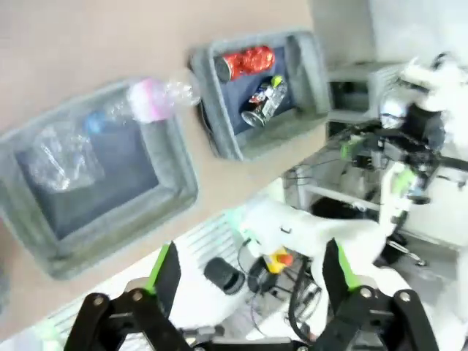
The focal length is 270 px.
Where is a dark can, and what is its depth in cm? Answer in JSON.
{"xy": [260, 107], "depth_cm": 51.3}
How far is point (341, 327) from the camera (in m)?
0.08
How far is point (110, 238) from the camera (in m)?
0.39
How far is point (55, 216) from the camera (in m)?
0.34
